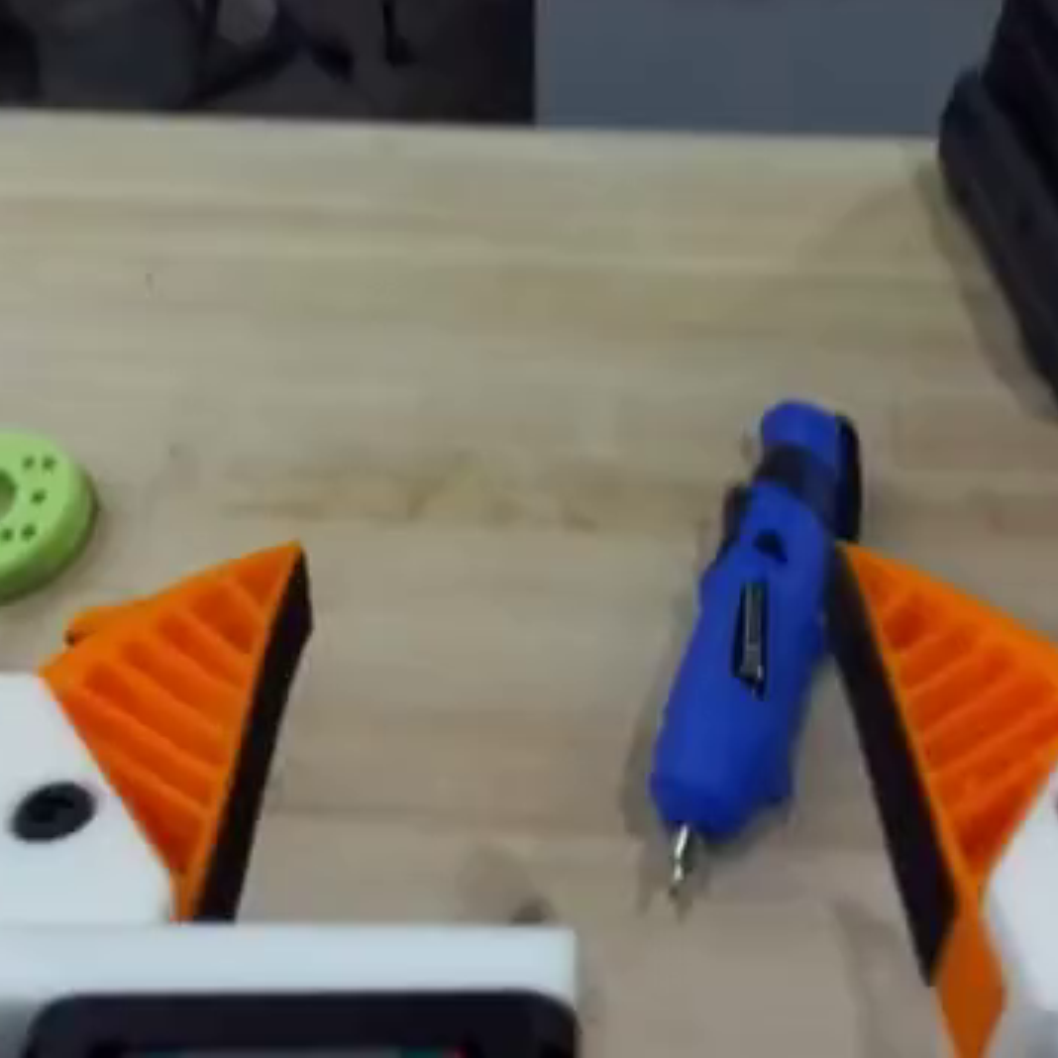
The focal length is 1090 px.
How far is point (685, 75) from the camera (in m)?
1.54
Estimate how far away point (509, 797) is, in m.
0.40
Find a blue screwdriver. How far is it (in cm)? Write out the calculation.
Position in the image: (759, 643)
Endpoints: (692, 637), (813, 668)
Span in the image = √((813 − 692)² + (668 − 637)²) = 125 px
Actual span ≈ 4.5 cm
Depth = focal length × actual span / span in the image = 1090 × 4.5 / 125 = 39.2 cm
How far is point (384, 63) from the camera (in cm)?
232.4
